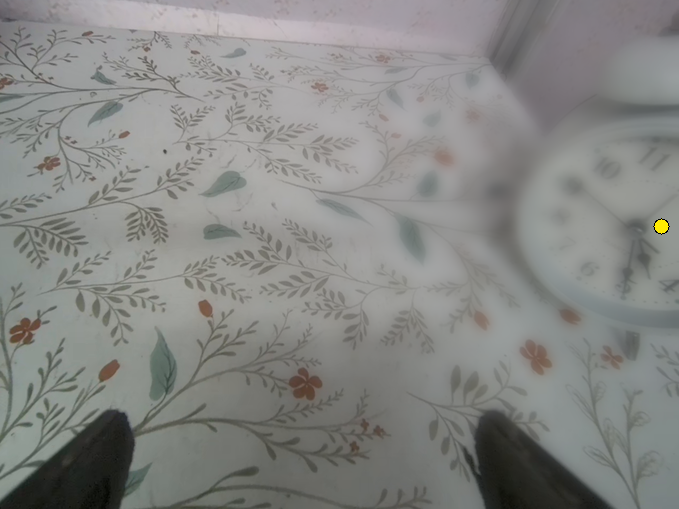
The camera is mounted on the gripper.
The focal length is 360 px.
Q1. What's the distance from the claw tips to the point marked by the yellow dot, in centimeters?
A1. 19.1 centimeters

